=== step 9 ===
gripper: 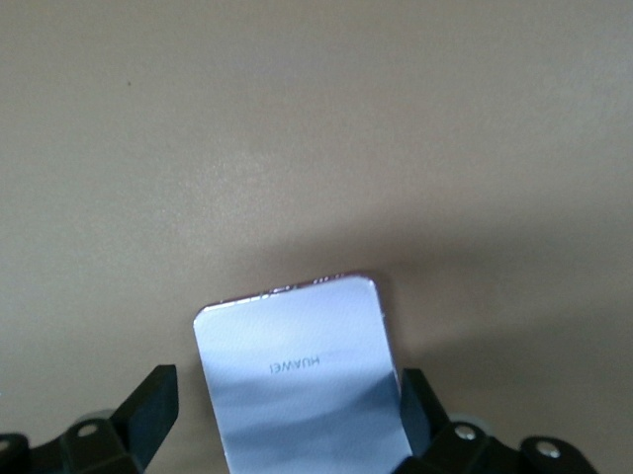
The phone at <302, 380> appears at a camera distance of 15 centimetres.
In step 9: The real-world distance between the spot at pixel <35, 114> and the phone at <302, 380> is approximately 17 centimetres.
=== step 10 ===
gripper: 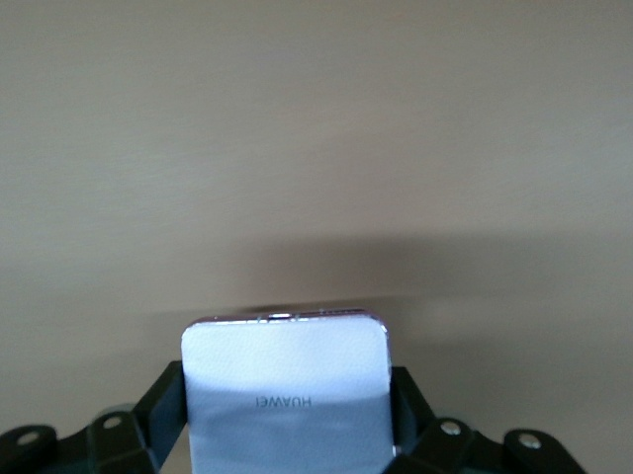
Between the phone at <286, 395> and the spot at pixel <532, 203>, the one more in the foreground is the phone at <286, 395>.
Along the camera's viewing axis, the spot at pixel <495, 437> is 19 centimetres out.
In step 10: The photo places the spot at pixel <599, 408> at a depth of 19 centimetres.
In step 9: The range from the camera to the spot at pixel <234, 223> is 17 centimetres.
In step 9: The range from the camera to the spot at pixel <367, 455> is 15 centimetres.
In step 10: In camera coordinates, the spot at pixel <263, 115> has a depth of 18 centimetres.
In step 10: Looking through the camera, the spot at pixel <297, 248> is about 19 centimetres away.
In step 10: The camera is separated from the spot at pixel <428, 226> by 19 centimetres.
